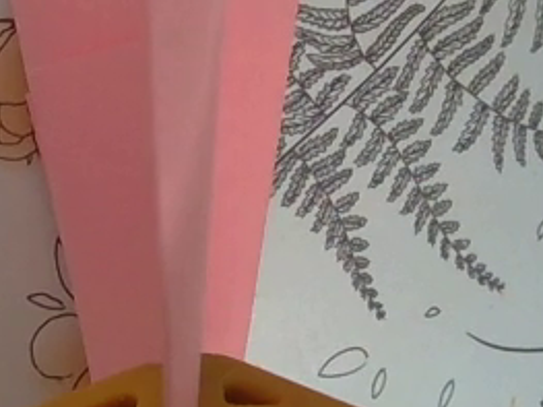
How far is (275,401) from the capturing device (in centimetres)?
8.2

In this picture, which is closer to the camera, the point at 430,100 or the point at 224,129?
the point at 224,129

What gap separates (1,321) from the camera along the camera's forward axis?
0.107 m

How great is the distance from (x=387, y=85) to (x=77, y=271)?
62 millimetres

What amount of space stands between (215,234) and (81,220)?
20 mm

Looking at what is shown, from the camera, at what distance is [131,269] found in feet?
0.369

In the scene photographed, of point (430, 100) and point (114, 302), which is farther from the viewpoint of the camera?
point (430, 100)

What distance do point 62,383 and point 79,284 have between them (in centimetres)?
1.3

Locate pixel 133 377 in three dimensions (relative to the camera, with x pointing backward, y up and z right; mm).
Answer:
(-87, -18, -15)

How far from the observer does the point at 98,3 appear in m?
0.105

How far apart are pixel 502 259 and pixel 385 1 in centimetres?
5.3

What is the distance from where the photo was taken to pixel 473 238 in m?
0.154

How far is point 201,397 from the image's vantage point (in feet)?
0.270

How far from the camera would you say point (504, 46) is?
0.156 meters

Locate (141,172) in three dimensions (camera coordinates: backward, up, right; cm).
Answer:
(-11.0, 0.4, -1.8)

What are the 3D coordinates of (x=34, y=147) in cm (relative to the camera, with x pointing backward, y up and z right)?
(-10.8, 0.7, -3.2)

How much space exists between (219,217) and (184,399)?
0.138 ft

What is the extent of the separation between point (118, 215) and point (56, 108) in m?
0.017

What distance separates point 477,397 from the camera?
15.6 centimetres

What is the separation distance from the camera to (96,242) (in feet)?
0.366
